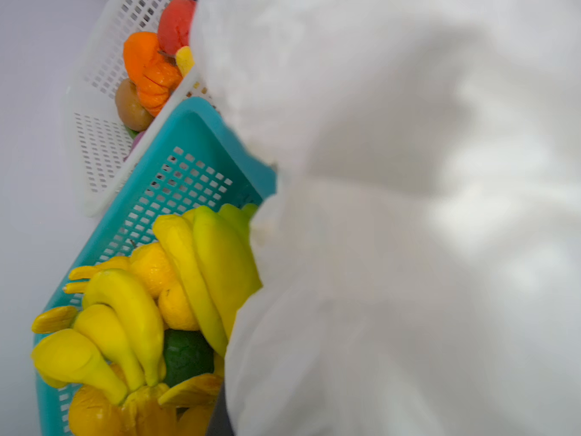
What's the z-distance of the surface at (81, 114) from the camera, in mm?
404 mm
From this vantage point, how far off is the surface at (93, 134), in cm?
39.4 cm
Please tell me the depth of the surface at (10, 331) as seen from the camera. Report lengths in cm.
31.1 cm
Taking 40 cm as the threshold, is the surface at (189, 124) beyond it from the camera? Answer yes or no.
no
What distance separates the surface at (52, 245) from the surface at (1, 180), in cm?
10.0 cm
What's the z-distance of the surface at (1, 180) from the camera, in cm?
32.2 cm
